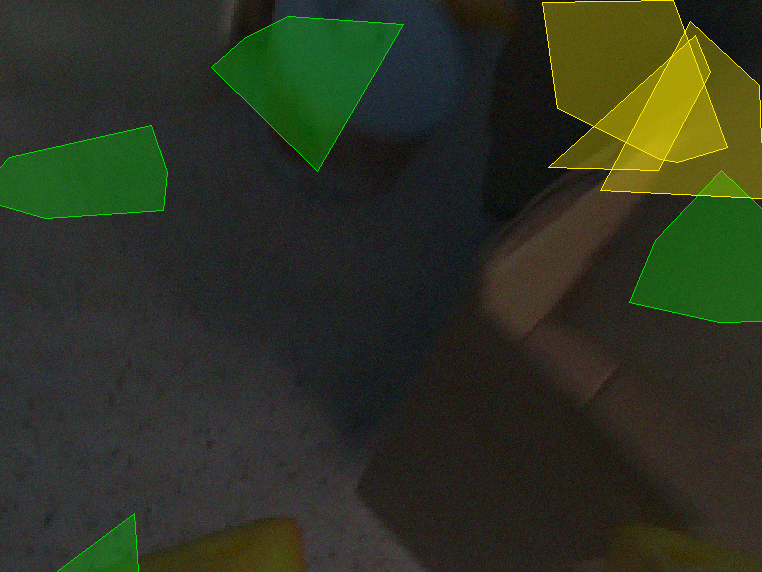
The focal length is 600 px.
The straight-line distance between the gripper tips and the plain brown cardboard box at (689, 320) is 5.4 cm.
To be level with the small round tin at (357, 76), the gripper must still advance 16.6 cm.
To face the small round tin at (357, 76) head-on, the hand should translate 3.6 cm left and 5.9 cm up.
